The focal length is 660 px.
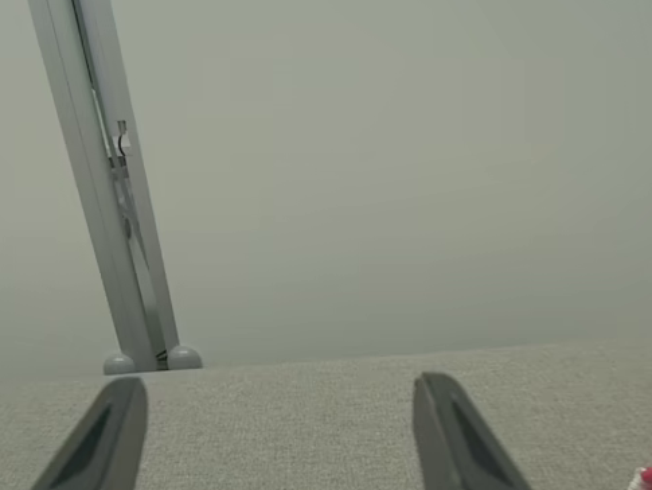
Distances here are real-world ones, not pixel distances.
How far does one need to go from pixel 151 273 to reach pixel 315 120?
248mm

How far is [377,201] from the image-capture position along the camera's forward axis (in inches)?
27.72

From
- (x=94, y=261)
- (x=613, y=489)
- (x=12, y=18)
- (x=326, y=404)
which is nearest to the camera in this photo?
(x=613, y=489)

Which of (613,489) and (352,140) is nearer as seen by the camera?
(613,489)

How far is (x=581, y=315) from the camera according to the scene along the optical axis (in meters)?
0.739

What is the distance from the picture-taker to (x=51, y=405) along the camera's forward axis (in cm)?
43.0

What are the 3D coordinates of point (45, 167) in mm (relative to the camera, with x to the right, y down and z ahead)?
(-294, -81, 689)

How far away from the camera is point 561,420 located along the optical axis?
37.1cm

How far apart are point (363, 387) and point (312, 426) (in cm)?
6.0

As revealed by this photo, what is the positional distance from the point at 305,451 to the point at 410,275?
0.400 meters

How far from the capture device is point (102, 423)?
0.293ft

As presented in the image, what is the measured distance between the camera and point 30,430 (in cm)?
39.6

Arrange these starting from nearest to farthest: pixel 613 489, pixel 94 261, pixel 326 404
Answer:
pixel 613 489 < pixel 326 404 < pixel 94 261

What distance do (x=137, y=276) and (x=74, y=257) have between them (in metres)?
0.072

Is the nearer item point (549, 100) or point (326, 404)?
point (326, 404)

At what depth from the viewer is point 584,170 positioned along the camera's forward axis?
685 millimetres

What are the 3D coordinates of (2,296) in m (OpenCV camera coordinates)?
(-0.374, 0.058, 0.738)

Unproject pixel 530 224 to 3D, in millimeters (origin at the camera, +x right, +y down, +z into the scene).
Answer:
(206, -19, 705)

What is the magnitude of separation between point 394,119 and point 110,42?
11.15 inches

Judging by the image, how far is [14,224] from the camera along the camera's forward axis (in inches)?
27.95

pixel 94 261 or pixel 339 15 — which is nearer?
pixel 339 15

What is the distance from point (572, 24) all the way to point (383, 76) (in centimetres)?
17.0

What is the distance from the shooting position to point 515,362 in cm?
44.6
